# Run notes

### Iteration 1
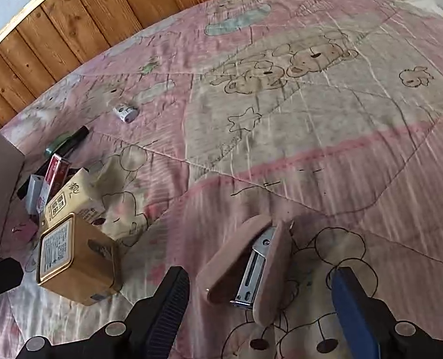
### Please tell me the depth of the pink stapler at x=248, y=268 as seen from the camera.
137 mm.

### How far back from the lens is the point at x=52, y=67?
568 mm.

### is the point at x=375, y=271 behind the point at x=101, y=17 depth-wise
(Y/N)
N.


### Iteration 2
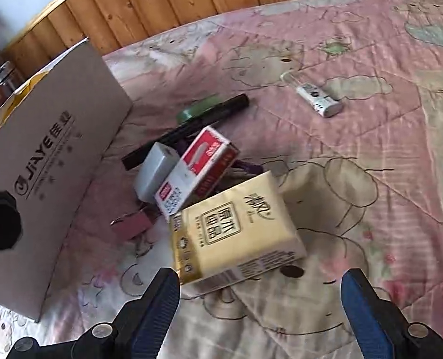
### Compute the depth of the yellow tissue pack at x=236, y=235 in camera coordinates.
141 mm.

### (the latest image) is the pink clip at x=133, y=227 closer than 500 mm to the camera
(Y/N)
Y.

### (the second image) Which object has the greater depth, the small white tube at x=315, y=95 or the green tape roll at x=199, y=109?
The green tape roll.

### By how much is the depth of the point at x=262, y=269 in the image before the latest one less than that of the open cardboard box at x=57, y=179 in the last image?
104 mm.

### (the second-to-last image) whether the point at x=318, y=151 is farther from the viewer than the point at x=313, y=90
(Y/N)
N.

